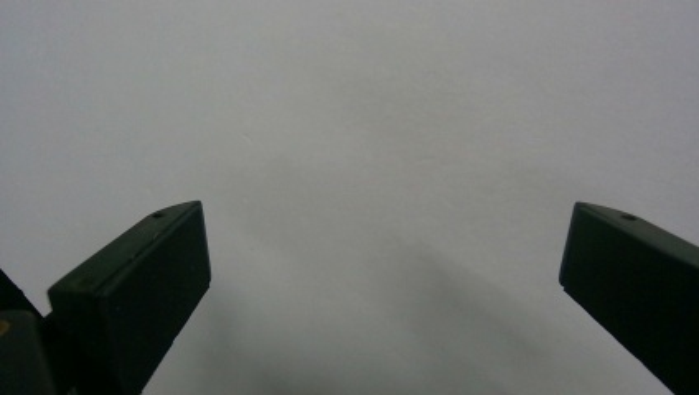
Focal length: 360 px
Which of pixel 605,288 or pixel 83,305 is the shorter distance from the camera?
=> Pixel 83,305.
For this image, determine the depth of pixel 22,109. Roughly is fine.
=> 19 centimetres.
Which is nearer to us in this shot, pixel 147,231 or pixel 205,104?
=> Pixel 147,231.
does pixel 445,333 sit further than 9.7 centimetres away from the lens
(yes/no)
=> Yes.
